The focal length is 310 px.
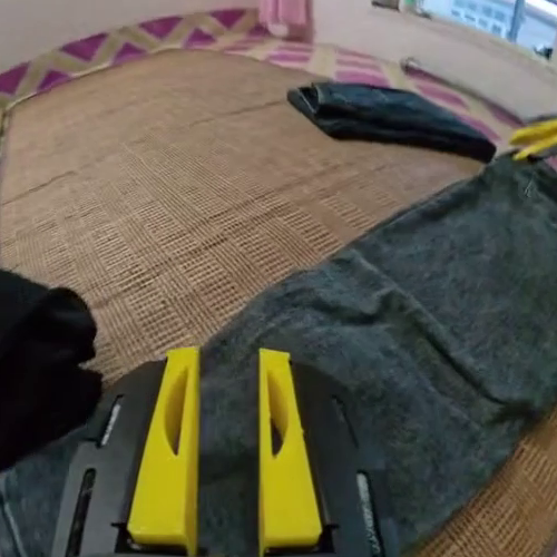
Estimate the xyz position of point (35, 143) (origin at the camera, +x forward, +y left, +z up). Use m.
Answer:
(0.603, 0.574, 0.371)

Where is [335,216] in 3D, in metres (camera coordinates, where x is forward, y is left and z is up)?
(0.391, -0.071, 0.077)

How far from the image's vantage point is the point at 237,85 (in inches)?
30.62

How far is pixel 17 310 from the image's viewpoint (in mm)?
169

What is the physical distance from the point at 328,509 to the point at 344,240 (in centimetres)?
32.2

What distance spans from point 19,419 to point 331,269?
283 mm

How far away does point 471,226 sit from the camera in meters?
0.37

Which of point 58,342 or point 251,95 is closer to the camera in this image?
point 58,342

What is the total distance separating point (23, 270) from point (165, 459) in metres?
0.39

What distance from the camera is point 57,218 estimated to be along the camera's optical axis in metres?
0.39

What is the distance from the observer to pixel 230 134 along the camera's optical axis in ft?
1.80

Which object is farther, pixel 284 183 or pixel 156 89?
pixel 156 89

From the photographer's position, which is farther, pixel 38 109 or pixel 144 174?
pixel 38 109

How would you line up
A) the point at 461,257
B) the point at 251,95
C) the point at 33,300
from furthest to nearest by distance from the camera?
the point at 251,95, the point at 461,257, the point at 33,300

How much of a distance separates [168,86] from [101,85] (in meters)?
0.35

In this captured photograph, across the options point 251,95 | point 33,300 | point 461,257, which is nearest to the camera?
point 33,300

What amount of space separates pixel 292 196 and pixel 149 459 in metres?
0.39

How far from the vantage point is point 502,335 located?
256 millimetres

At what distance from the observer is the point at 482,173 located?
0.46m

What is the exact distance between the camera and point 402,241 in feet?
1.09

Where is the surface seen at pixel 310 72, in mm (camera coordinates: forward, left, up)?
(918, -117, 662)

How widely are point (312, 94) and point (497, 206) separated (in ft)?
1.37

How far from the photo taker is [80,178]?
0.46 meters
